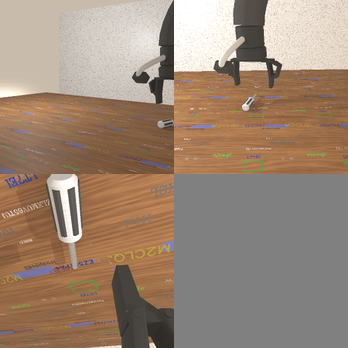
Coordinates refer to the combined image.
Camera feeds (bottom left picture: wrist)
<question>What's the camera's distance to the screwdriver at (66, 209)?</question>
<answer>12.6 centimetres</answer>
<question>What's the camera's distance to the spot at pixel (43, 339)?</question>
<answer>41.8 centimetres</answer>
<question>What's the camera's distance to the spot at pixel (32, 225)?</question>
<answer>16.3 centimetres</answer>
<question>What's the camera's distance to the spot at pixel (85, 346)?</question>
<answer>45.8 centimetres</answer>
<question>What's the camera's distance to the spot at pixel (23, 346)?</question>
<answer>46.2 centimetres</answer>
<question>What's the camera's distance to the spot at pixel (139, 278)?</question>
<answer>22.9 centimetres</answer>
